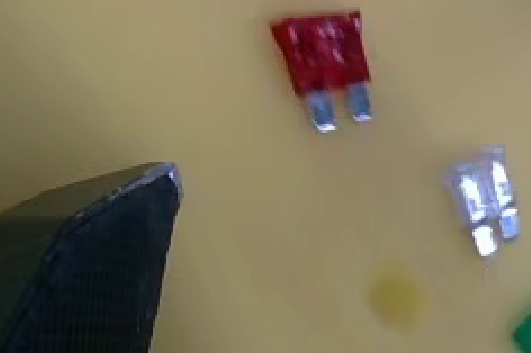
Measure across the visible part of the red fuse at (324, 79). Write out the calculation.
Actual size ≈ 1.9 cm
Endpoints: (316, 17), (332, 130)
Size in the image = sqrt((332 - 316)^2 + (130 - 17)^2) = 114 px
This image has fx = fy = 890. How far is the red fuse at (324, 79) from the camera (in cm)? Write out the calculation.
Distance from the camera = focal length * actual size / size in the image = 890 * 1.9 / 114 = 14.8 cm
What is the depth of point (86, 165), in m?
0.109
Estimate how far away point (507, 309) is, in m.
0.165
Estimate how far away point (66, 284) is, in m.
0.070
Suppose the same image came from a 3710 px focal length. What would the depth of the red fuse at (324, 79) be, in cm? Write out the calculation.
Distance from the camera = focal length * actual size / size in the image = 3710 * 1.9 / 114 = 61.8 cm
